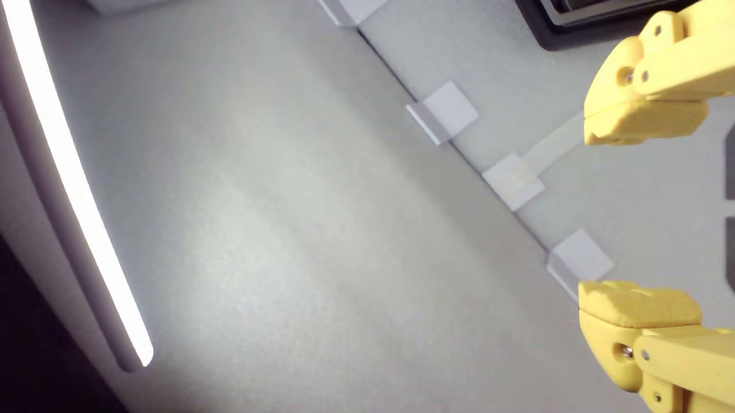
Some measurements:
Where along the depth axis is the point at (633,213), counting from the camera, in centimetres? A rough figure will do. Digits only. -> 62
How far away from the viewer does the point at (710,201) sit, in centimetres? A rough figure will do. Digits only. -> 62
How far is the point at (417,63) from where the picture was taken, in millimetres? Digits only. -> 638
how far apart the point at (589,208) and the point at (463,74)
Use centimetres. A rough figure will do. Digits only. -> 27
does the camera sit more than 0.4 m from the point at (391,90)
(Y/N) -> Y.
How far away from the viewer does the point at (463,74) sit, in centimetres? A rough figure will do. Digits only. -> 63
